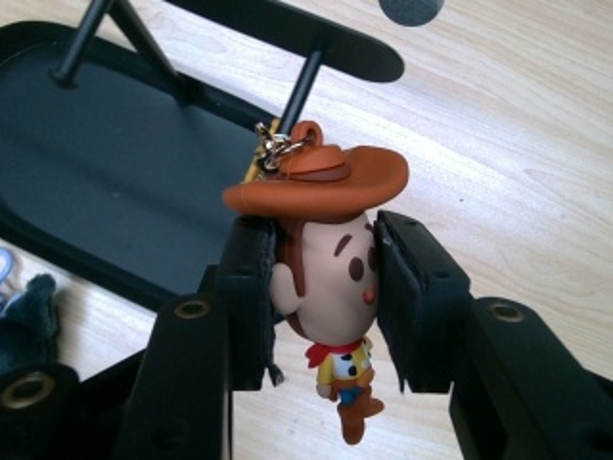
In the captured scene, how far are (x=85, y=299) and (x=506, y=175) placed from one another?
0.326m

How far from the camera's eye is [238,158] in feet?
0.998

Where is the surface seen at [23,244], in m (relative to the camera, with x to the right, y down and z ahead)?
(-0.201, 0.010, 0.287)

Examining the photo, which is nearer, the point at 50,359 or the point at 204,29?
the point at 50,359

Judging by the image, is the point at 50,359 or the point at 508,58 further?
the point at 508,58

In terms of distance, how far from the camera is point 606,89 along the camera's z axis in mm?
317

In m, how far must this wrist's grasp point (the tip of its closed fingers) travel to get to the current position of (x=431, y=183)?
0.220

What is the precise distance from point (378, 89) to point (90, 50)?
216 millimetres

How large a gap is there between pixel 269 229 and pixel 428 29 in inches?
11.23

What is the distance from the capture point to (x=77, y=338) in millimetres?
302

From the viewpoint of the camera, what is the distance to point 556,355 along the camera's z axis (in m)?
0.062

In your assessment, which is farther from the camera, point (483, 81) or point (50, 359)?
point (483, 81)

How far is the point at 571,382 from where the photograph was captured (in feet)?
0.188

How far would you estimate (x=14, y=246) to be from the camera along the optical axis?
302mm

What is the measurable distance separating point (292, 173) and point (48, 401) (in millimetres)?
58

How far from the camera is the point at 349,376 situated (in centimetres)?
9.4

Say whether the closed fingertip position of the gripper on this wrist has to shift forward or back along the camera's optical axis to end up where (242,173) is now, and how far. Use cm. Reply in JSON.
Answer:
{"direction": "forward", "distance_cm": 19.1}

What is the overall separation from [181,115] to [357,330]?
259mm

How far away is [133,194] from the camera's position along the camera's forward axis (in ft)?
0.991

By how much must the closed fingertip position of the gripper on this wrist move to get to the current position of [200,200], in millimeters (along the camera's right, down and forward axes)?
(-83, -28, 190)

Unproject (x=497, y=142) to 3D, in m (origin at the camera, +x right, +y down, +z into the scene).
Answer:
(0.141, -0.065, 0.313)

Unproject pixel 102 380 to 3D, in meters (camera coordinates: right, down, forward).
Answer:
(-0.032, 0.024, 0.065)

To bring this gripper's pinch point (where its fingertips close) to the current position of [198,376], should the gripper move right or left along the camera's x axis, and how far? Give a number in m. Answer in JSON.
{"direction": "left", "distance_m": 0.019}

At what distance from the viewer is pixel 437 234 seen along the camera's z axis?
30.9cm

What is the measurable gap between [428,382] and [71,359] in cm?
30.4
